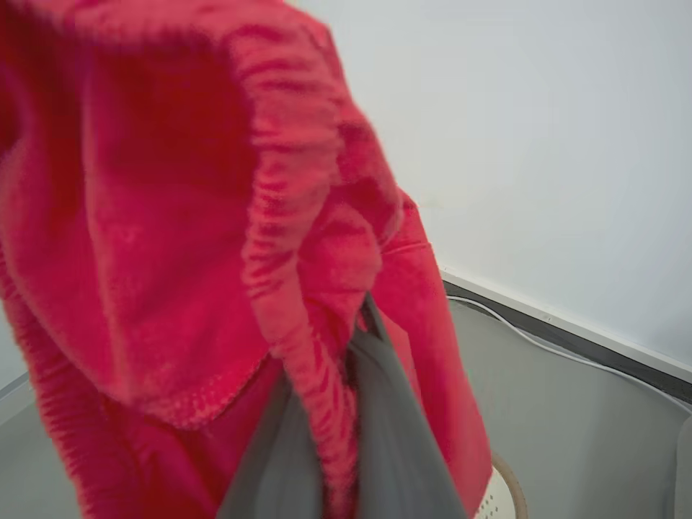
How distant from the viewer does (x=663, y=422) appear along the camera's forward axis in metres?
0.536

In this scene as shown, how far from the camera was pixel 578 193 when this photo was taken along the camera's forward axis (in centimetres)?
48.9

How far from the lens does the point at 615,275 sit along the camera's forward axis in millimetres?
514

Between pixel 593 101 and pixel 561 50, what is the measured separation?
0.072 metres

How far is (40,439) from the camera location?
48.3cm

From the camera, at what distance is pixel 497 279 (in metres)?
0.634

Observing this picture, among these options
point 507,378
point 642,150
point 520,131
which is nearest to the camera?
point 642,150

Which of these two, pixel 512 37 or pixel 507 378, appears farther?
pixel 507 378

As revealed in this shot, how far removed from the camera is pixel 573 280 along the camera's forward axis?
554 mm

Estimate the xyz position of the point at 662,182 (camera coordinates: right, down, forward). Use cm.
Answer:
(37.7, -9.1, 42.9)

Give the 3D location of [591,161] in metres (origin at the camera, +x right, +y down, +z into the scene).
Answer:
(0.313, -0.125, 0.462)

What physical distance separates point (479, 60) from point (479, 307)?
41.7 cm

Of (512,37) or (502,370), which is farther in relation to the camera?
(502,370)

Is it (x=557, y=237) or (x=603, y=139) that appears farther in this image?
(x=557, y=237)

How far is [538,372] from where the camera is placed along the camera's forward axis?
0.603 meters

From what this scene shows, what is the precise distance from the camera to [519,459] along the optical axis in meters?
0.496

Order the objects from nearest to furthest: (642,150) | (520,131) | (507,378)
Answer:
(642,150) < (520,131) < (507,378)

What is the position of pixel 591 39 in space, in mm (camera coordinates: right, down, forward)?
(275, -247, 399)

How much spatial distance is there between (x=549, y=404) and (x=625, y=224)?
287 mm

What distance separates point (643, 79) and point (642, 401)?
1.560ft

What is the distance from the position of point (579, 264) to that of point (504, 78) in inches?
11.38

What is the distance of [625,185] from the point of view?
452 mm

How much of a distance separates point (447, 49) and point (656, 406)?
625 millimetres
